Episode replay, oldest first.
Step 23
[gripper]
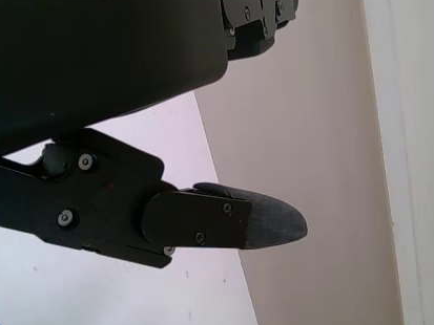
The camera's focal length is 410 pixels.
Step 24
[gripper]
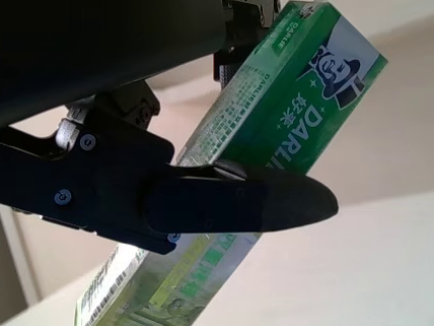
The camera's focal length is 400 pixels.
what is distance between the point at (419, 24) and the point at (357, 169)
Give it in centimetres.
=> 19.0 centimeters.
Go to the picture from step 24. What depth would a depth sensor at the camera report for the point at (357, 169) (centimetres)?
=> 52.8 centimeters.
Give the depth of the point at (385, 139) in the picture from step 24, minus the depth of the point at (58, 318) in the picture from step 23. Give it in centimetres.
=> 23.3 centimeters.
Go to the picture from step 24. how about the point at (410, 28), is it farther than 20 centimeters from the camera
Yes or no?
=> Yes.
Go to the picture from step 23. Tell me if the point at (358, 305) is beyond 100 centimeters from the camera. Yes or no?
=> No.
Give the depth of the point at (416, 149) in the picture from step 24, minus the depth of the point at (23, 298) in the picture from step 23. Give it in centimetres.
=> 24.3 centimeters.
